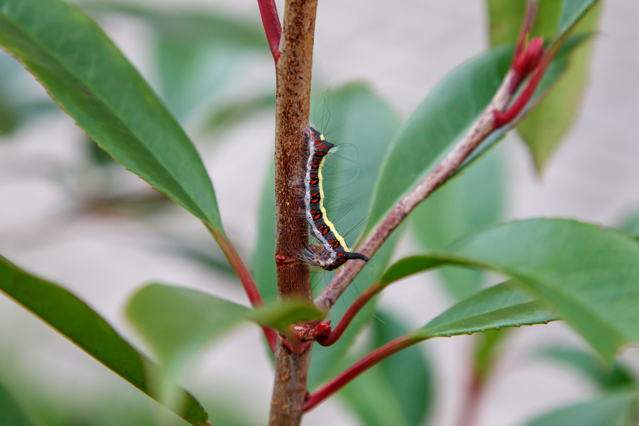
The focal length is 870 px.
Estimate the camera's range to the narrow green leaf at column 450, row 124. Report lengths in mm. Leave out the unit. 196
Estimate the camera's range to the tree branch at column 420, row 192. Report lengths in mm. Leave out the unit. 172
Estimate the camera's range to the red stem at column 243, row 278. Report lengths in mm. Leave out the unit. 166
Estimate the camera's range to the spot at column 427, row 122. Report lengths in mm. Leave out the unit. 194
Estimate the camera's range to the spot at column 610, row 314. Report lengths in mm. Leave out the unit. 130
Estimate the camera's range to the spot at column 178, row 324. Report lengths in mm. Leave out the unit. 123
